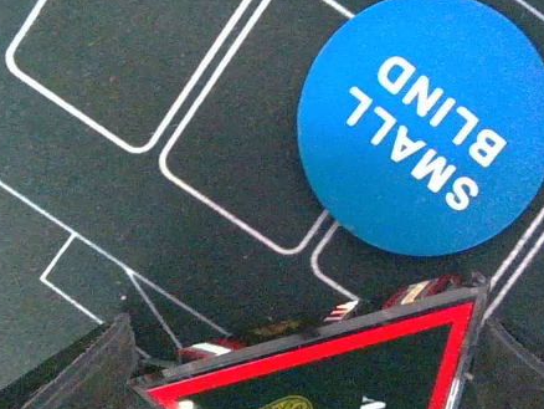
point-to-point distance the blue disc at [427, 122]–the red triangle marker at [323, 405] (centimetres) = 5
the blue disc at [427, 122] depth from viewpoint (centimetres) = 9
viewer distance to the red triangle marker at [323, 405] (centimetres) = 9
the point at [476, 47] depth (from camera) (centimetres) = 9
the point at [446, 124] camera range (centimetres) = 9
viewer distance to the point at [529, 275] (centimetres) = 10
depth reading for the point at [391, 206] (centimetres) = 9
